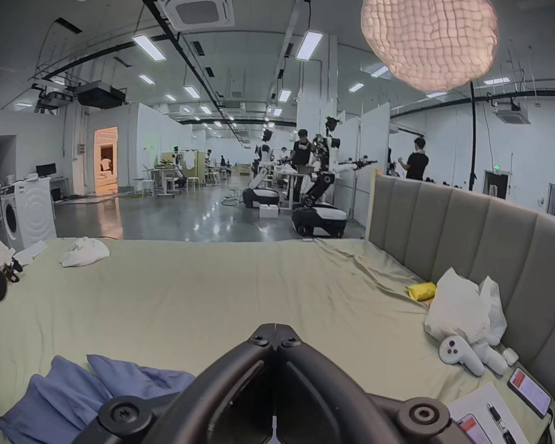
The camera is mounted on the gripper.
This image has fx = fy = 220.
Please determine how far apart the white bag located at (462, 311) and the surface at (206, 226) are. Give it in m. -> 3.12 m
